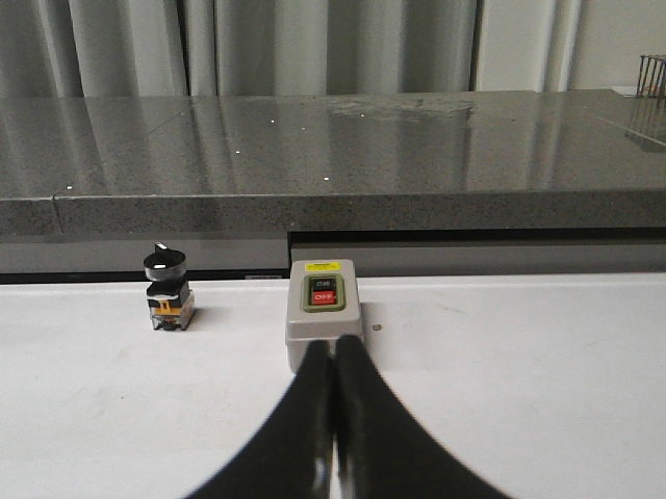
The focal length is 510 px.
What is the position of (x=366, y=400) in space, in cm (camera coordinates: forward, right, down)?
(8.4, 0.6, 2.7)

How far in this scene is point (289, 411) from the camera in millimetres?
82

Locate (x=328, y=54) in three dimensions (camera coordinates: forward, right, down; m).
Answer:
(1.042, -0.003, -0.371)

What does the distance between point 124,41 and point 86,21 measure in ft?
0.24

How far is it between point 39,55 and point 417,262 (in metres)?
0.95

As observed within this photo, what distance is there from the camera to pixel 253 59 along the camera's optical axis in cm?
106.2

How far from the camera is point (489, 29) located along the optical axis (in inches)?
40.47

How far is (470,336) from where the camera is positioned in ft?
1.45

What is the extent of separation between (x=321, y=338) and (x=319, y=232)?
167 mm

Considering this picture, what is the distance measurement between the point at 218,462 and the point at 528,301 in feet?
1.04

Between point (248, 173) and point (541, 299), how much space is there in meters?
0.33

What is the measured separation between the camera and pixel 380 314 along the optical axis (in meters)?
0.48

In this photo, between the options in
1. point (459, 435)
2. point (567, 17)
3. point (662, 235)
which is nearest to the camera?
point (459, 435)

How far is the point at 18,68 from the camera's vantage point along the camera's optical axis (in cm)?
107.1

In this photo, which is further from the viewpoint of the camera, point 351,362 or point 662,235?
point 662,235

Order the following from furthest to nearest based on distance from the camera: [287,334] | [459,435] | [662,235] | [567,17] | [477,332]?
1. [567,17]
2. [662,235]
3. [477,332]
4. [287,334]
5. [459,435]

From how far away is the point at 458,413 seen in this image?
14.11 inches

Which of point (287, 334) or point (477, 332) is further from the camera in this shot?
point (477, 332)

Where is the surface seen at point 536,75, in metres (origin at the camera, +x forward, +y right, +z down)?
(1.058, 0.424, -0.332)

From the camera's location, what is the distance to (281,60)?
3.549ft

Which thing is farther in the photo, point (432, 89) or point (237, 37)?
point (432, 89)

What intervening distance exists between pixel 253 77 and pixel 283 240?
656mm

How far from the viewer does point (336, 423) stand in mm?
88
